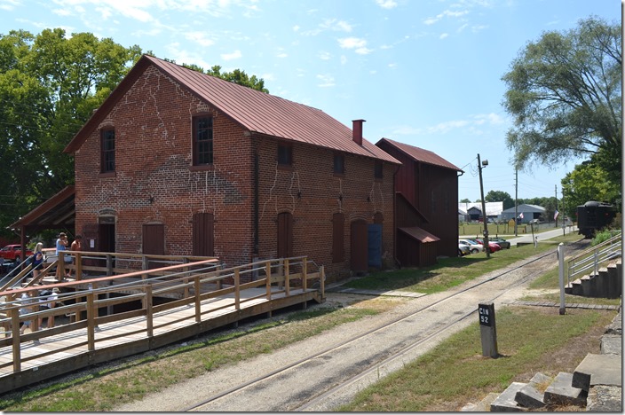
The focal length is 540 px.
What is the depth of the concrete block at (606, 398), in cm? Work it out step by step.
Endpoints: (586, 398), (621, 398)
Physical span ≈ 36.1 cm
Span in pixels = 621 − 586 = 35 px
Depth = focal length × physical span ÷ span in pixels = 540 × 36.1 ÷ 35 = 557.0 cm
